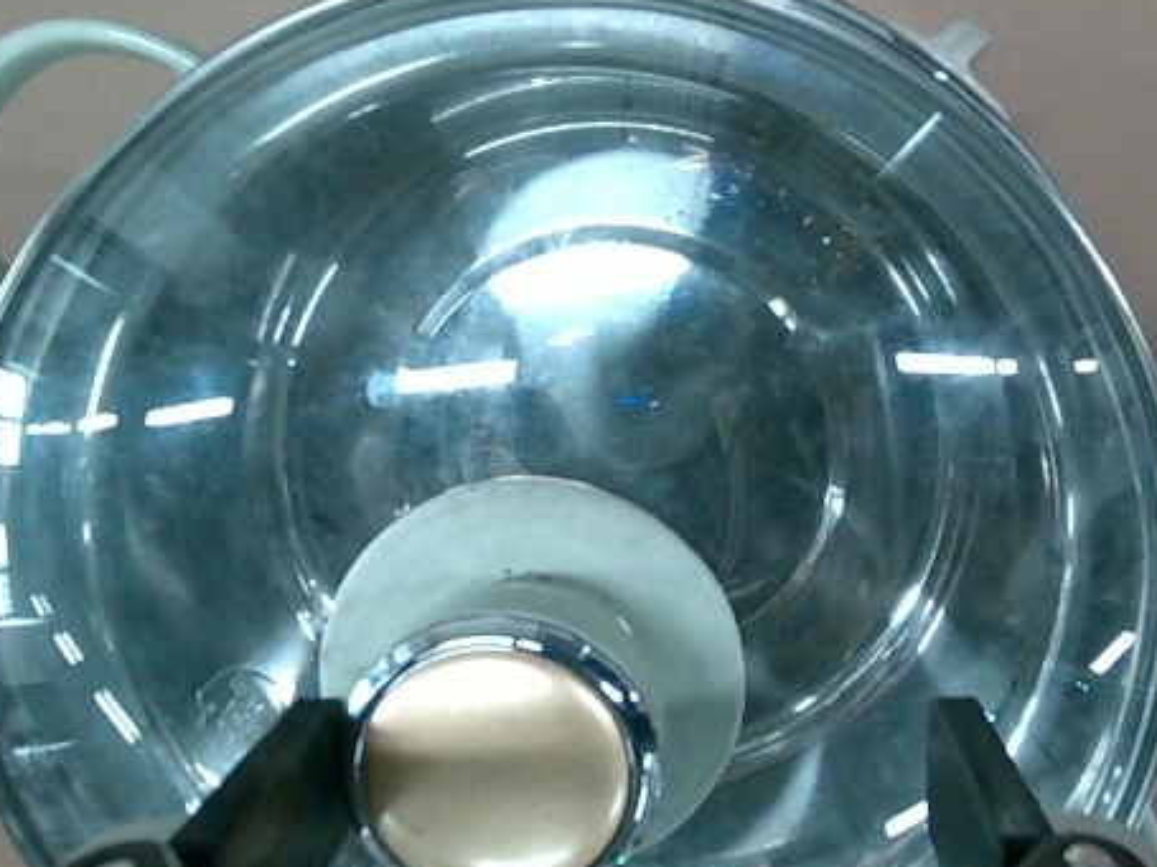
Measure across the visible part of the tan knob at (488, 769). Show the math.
Real size ≈ 3.8 cm
Endpoints: (388, 689), (601, 859)
Apparent size = sqrt((601 - 388)^2 + (859 - 689)^2) = 273 px
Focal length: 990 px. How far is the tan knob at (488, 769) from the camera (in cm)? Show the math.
Depth = focal length * real size / apparent size = 990 * 3.8 / 273 = 13.8 cm
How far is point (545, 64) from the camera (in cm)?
18.9
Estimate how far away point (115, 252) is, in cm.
18.8
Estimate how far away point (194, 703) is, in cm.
21.9
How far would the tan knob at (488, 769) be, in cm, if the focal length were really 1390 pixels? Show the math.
Depth = focal length * real size / apparent size = 1390 * 3.8 / 273 = 19.3 cm
